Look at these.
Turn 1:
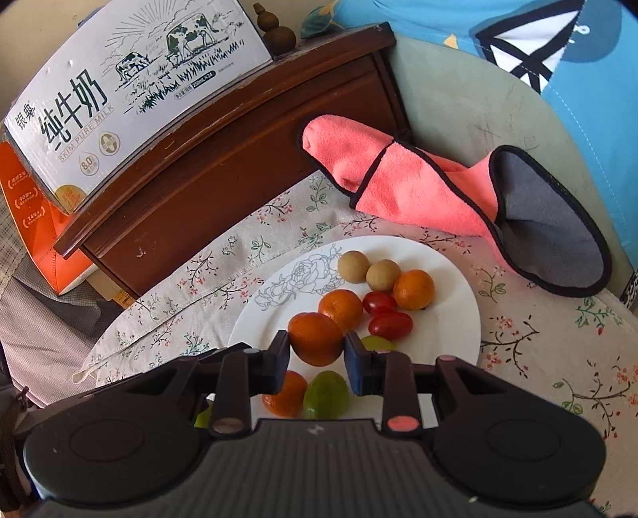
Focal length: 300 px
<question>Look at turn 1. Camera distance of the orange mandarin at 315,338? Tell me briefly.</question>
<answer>Around 129 mm.</answer>
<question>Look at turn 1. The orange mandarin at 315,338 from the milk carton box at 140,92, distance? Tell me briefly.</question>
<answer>343 mm</answer>
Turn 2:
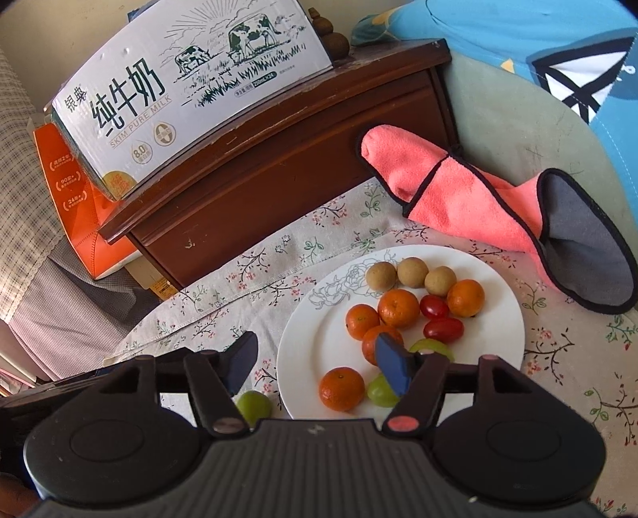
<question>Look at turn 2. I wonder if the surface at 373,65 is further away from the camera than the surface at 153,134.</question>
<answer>No.</answer>
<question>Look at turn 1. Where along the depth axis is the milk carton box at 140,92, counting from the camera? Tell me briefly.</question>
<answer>265 mm from the camera.</answer>
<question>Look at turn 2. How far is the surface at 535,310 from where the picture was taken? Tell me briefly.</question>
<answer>That's 191 mm.</answer>
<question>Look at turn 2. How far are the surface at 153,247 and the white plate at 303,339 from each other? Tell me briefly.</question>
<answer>About 247 mm apart.</answer>
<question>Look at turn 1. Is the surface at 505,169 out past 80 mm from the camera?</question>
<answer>Yes.</answer>
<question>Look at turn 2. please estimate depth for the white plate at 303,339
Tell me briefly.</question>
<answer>Roughly 259 mm from the viewpoint.</answer>
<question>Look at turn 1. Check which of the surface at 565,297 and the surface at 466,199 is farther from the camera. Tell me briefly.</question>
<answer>The surface at 466,199.</answer>
